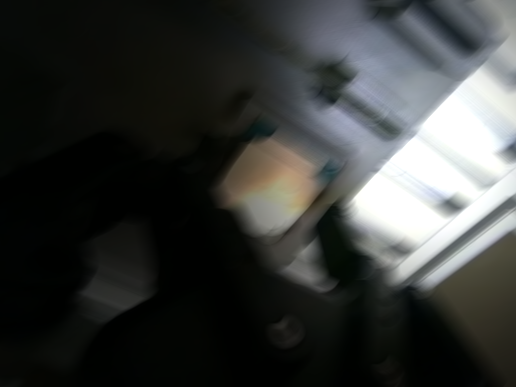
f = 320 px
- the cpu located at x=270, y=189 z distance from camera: 15 cm
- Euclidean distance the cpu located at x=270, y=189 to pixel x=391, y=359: 9 cm
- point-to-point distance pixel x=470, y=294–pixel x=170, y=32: 31 cm
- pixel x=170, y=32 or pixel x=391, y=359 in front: pixel x=391, y=359
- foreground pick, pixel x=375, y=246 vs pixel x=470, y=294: pixel x=375, y=246
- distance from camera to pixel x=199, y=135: 15 cm
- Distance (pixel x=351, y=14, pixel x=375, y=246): 13 cm
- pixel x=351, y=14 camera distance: 12 cm
